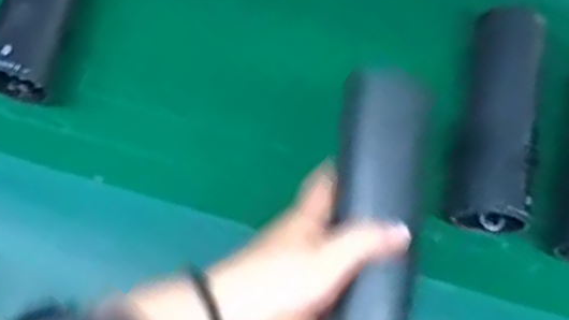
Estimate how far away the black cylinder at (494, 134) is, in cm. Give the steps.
Opposite edges: (510, 7), (484, 232)
Physical size ≈ 17.0 cm
Size in pixels = √((510 - 484)² + (232 - 7)²) = 226 px
Focal length ≈ 820 px
Depth = focal length · physical size / size in pixels = 820 · 17.0 / 226 = 61.7 cm
